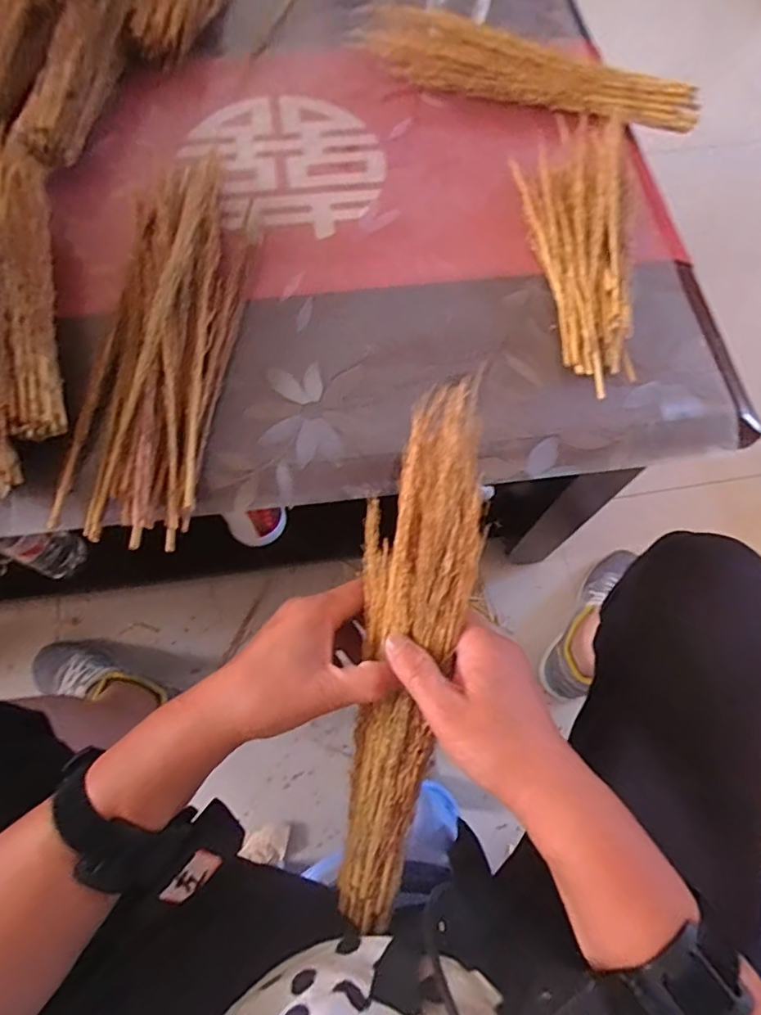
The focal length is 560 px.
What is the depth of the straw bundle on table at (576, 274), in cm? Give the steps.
Edges: (579, 119), (602, 398)
True span: about 24.2 cm
Span in pixels = sqrt((602 - 579)^2 + (398 - 119)^2) = 280 px
Distance from the camera = focal length * true span / span in pixels = 560 * 24.2 / 280 = 48.4 cm
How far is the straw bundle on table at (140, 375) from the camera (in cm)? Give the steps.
Edges: (205, 155), (93, 542)
True span: about 31.7 cm
Span in pixels = sqrt((205 - 93)^2 + (542 - 155)^2) = 403 px
Distance from the camera = focal length * true span / span in pixels = 560 * 31.7 / 403 = 44.0 cm
